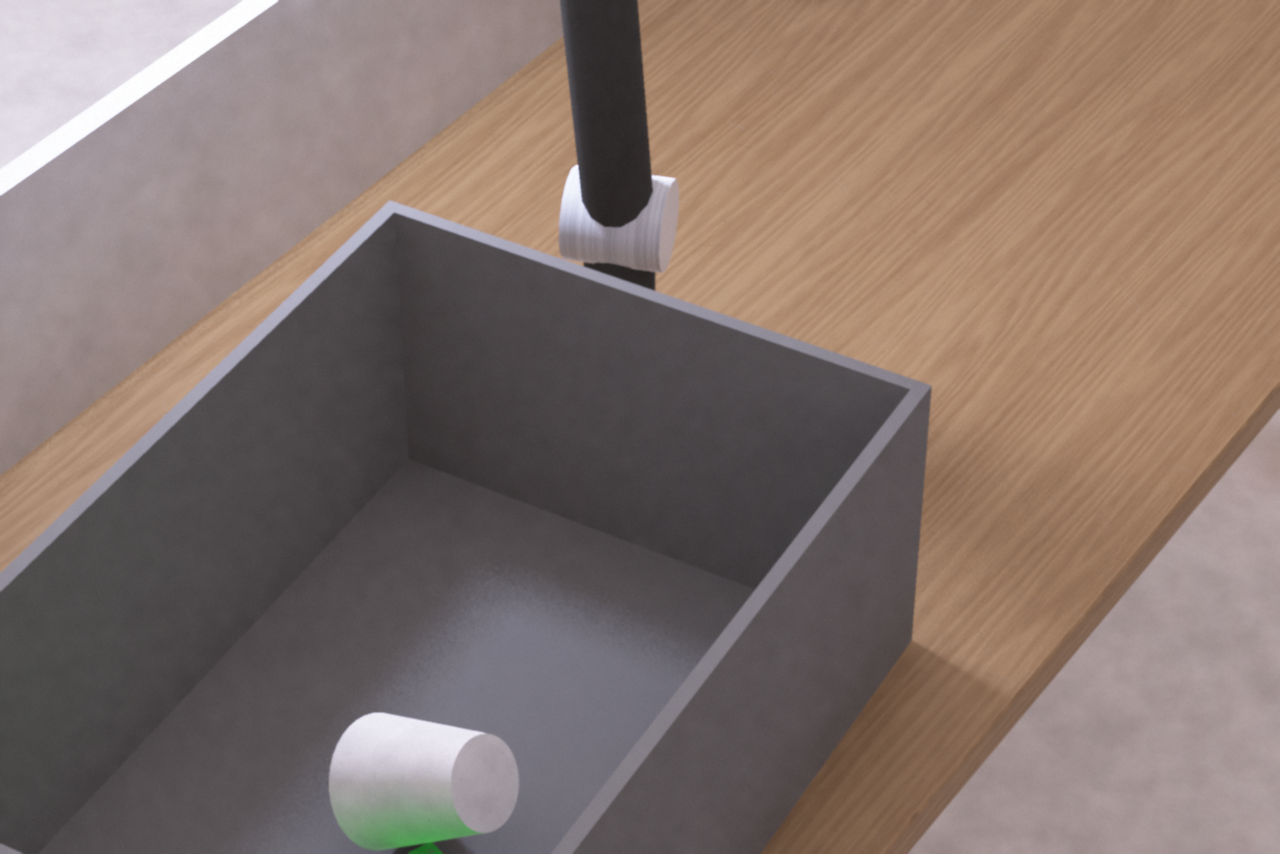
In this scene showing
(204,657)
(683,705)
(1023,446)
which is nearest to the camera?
(683,705)

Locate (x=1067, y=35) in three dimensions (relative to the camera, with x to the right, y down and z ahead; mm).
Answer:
(360, -330, 2704)

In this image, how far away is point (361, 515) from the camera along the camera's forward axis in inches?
87.94

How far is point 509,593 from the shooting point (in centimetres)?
217.4

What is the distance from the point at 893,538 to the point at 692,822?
0.879 feet

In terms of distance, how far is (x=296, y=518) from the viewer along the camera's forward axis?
2156 mm

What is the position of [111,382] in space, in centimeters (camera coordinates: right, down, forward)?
(-38.5, -3.2, 234.1)

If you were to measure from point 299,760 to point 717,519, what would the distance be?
1.068 feet

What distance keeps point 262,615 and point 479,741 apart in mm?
285

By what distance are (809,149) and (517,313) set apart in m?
0.512

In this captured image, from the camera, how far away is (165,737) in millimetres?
2069

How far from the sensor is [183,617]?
206.1 centimetres

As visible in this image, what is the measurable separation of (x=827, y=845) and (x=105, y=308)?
677 millimetres

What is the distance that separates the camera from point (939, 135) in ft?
8.504

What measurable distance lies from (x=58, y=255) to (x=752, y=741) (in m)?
0.646

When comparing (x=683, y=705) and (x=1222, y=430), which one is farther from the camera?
(x=1222, y=430)

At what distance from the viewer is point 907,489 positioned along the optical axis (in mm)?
2027

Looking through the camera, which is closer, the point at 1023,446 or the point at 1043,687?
the point at 1043,687

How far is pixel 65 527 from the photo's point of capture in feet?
6.231

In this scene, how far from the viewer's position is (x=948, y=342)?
238.7 centimetres

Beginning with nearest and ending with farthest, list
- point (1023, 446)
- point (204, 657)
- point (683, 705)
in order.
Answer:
point (683, 705), point (204, 657), point (1023, 446)

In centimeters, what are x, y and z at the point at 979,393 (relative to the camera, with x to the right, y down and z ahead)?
(24.8, -2.4, 234.2)

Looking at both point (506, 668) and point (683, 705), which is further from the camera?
point (506, 668)
